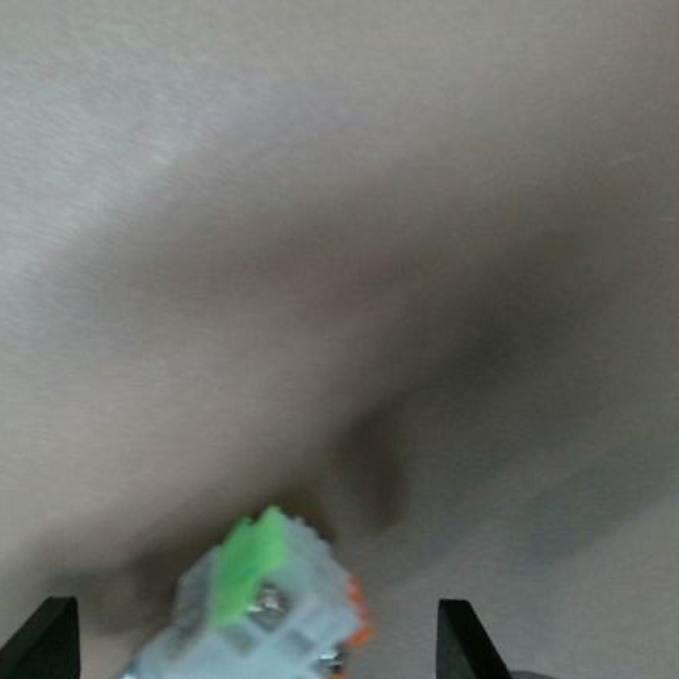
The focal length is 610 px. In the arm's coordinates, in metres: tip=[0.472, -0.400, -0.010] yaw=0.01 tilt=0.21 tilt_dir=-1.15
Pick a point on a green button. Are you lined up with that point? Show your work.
Green button: pixel (245, 642)
Going straight down, the gripper lands at: (259, 612)
Offset right in the picture ≈ -0.004 m
Offset up in the picture ≈ 0.020 m (as if seen from straight overhead; perspective puts the point's pixel below the landing spot)
Picture right, in the arm's axes = (cos(yaw), sin(yaw)) = (cos(0.01), sin(0.01)) = (1.000, 0.010)
Picture up, in the arm's axes = (-sin(yaw), cos(yaw)) = (-0.010, 1.000)
Move = offset right * picture right + offset up * picture up = -0.004 * (1.000, 0.010) + 0.020 * (-0.010, 1.000) = (-0.004, 0.020) m
Target = tip + move = (0.472, -0.400) + (-0.004, 0.020) = (0.468, -0.380) m
Length of the move = sqrt((-0.004)^2 + 0.020^2) = 0.02040 m
Lined up (within 0.02 m)? 0.02040 >= 0.02, so no
